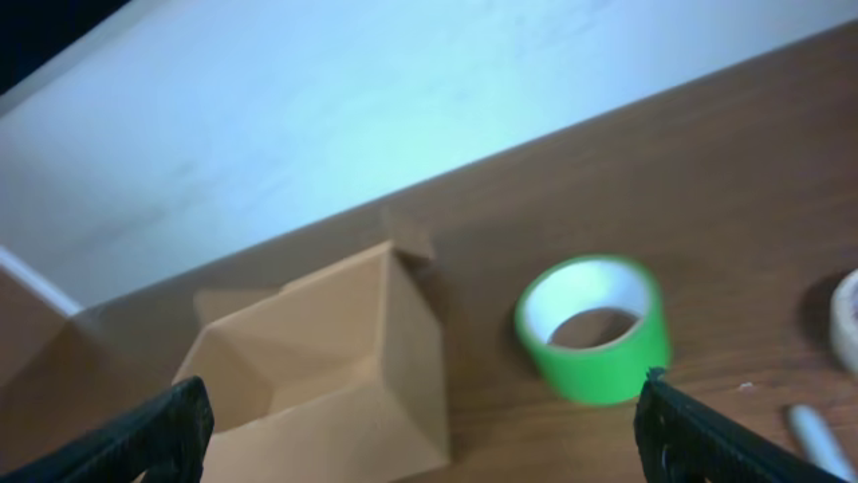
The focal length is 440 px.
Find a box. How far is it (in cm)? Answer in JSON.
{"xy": [317, 362], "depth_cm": 41.9}
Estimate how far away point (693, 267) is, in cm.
32.7
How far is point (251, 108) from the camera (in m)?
0.633
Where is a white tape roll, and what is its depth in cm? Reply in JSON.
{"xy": [845, 302], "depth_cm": 23.6}
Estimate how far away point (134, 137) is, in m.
0.684
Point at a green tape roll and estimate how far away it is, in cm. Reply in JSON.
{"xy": [597, 374], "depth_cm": 26.1}
